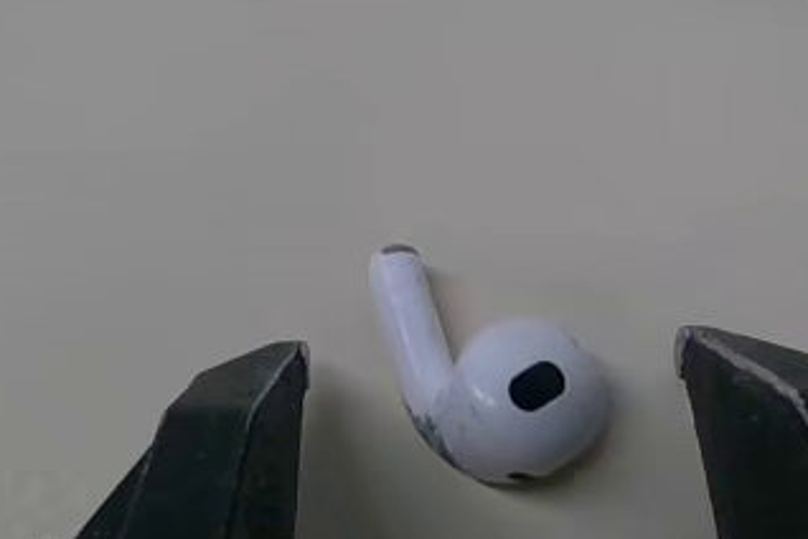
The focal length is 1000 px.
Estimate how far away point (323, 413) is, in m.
0.106
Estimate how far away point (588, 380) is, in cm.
10.0
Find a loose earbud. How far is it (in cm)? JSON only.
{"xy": [489, 385], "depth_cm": 10.0}
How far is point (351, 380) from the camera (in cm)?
10.7
